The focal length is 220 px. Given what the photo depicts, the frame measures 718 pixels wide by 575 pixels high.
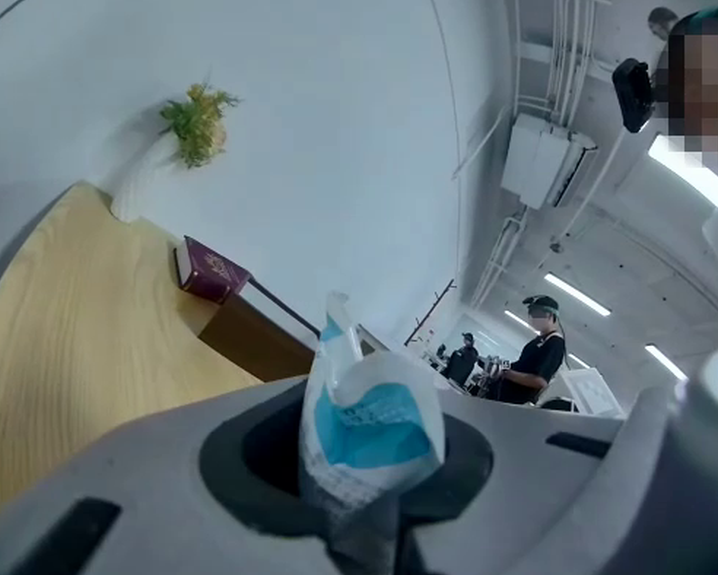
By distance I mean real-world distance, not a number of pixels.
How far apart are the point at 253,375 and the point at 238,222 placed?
1.471 ft

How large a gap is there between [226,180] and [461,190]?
1882mm

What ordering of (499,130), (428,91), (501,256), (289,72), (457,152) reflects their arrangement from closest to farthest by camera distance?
1. (289,72)
2. (428,91)
3. (457,152)
4. (499,130)
5. (501,256)

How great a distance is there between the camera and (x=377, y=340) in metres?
1.50

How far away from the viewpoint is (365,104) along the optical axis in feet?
2.09

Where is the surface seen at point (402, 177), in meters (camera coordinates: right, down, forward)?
(0.227, -0.559, 1.036)

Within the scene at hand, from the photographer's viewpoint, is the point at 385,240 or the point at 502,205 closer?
the point at 385,240

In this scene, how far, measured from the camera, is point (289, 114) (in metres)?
0.48

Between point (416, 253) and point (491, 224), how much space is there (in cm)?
236.8

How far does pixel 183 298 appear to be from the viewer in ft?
1.04

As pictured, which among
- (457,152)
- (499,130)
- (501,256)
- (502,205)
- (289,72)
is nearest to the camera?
(289,72)

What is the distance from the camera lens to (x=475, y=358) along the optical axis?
2278 millimetres

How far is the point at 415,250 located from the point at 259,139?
1.33 m

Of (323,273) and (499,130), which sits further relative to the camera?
(499,130)

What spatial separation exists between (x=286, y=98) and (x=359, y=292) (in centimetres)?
105.5

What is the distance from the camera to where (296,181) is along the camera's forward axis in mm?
634

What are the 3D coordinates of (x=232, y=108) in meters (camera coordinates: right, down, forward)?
(-0.296, -0.424, 0.376)

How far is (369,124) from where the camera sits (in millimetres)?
707

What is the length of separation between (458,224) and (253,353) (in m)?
2.30

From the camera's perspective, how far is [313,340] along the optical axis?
0.44 metres

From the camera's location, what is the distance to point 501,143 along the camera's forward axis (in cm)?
191.0

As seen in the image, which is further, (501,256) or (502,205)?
(501,256)

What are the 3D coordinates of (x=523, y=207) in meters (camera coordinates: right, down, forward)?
(2.161, -0.989, 2.427)
